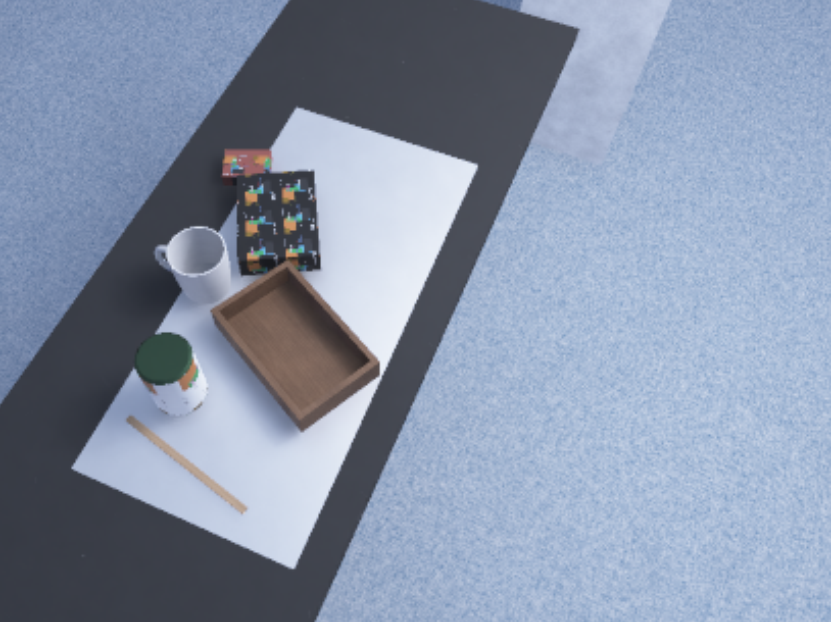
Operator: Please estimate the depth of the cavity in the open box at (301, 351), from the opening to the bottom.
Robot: 36 mm.
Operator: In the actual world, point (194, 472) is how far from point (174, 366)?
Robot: 149 mm.
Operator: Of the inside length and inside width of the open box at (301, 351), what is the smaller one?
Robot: 117 mm.
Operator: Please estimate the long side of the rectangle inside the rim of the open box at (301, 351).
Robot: 192 mm.
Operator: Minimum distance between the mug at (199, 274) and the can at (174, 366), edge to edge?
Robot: 98 mm.
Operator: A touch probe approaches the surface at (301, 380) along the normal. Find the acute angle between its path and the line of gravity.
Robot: 0°.
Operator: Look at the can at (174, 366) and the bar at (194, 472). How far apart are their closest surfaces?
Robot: 29 mm.
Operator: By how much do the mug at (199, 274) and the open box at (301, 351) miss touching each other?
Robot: 27 mm.
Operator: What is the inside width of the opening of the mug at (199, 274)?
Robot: 78 mm.
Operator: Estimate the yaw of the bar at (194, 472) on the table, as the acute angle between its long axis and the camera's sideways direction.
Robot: 35°.
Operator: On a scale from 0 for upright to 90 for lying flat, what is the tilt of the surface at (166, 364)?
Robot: 90°.
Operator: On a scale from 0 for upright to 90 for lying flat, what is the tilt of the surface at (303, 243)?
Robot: 90°.
